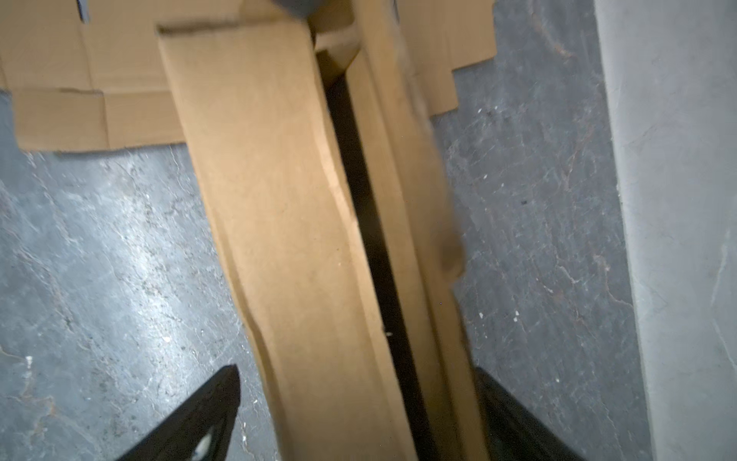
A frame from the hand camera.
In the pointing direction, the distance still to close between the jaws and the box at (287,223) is 1.8 centimetres.
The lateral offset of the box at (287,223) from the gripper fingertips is 2.1 centimetres to the left.
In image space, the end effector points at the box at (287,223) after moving up.
